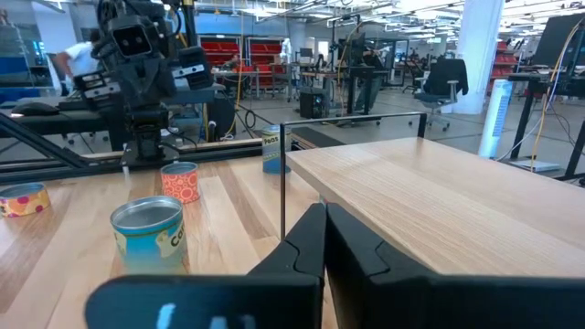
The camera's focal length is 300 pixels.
The image puts point x=31, y=224 at a depth of 0.454 meters.
The image puts point x=437, y=126 at a depth of 3.994 meters.
The image puts point x=86, y=250 at a depth of 0.393 meters.
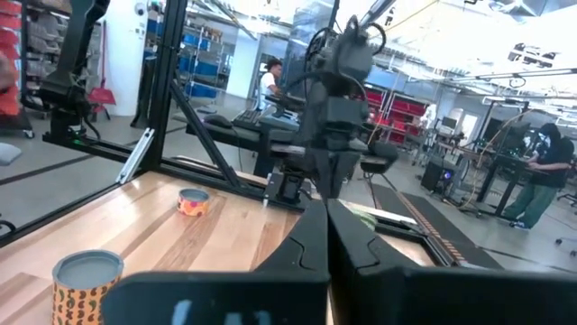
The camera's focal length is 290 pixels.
The image puts point x=137, y=163 at a depth of 0.676 meters.
The image puts point x=459, y=208 at a depth of 4.120 meters.
The image puts point x=517, y=229 at a depth of 3.846 meters.
